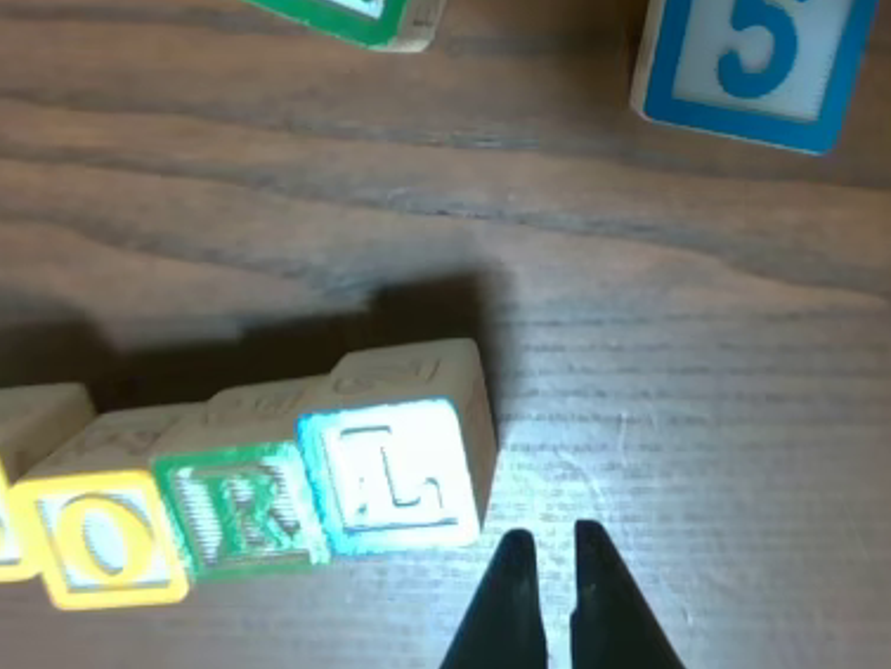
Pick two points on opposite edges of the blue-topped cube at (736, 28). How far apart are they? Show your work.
Actual size ~ 3.2 cm
Edge pixels: (651, 10), (861, 54)
Size in the image = sqrt((861 - 651)**2 + (54 - 10)**2) = 215 px
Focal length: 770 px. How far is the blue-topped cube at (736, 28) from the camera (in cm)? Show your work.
Distance = focal length * actual size / size in the image = 770 * 3.2 / 215 = 11.5 cm
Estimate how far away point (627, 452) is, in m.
0.170
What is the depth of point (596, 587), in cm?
7.4
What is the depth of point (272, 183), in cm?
15.6
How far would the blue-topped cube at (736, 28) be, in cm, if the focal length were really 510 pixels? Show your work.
Distance = focal length * actual size / size in the image = 510 * 3.2 / 215 = 7.6 cm
